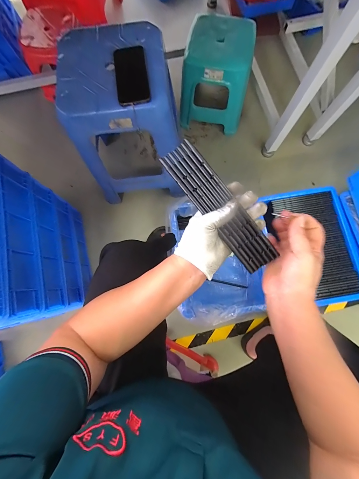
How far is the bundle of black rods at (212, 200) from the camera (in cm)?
30.7
